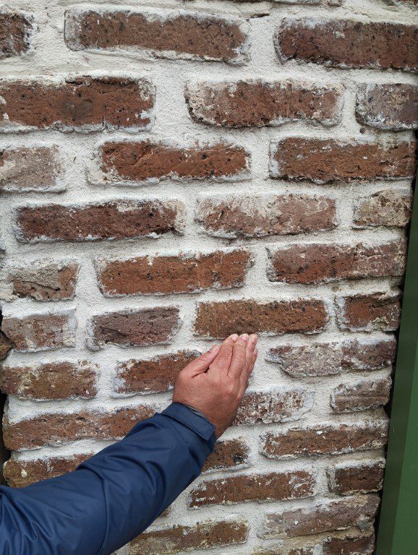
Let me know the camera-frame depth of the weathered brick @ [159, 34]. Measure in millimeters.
916 mm.
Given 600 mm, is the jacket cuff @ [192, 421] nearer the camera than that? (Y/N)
N.
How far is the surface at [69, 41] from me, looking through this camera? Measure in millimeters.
909 mm.
